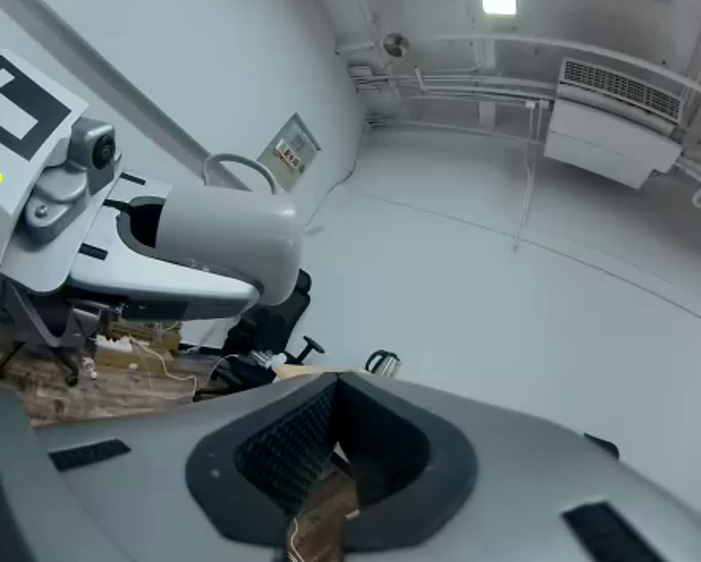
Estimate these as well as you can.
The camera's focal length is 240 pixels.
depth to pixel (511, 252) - 1.54m
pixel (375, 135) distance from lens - 2.44m
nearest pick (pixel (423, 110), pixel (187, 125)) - pixel (187, 125)
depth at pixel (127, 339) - 1.08m
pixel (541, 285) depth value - 1.39m
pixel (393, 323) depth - 1.73m
